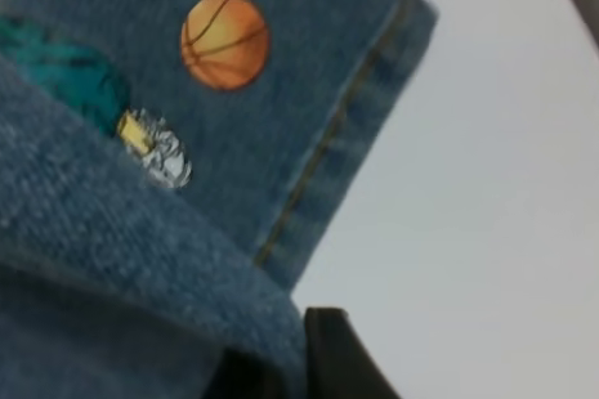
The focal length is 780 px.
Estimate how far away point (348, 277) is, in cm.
26.4
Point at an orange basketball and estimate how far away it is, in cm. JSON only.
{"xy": [226, 41], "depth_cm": 24.2}
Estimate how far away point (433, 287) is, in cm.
27.7
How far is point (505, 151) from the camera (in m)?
0.284
